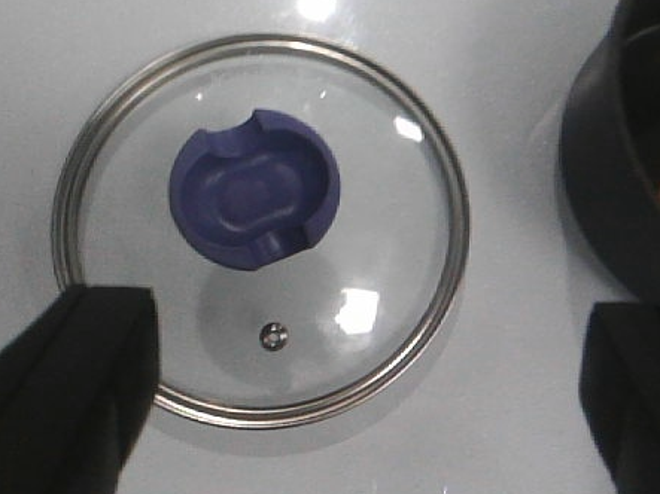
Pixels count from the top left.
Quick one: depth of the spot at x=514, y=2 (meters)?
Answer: It's 0.341 meters away.
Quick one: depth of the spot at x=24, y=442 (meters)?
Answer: It's 0.078 meters away.
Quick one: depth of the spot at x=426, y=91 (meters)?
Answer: It's 0.333 meters away.
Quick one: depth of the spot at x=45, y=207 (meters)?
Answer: It's 0.323 meters away.
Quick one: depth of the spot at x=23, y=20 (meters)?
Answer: It's 0.340 meters away.
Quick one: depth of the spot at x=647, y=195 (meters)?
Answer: It's 0.234 meters away.
